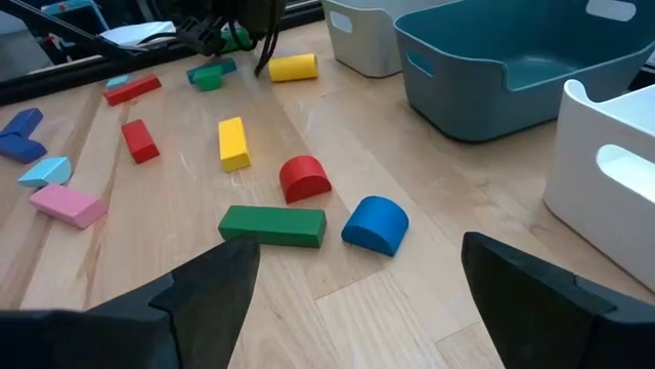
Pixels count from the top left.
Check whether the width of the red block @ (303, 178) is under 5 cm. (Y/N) Y
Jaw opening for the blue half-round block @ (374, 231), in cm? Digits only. 3.6
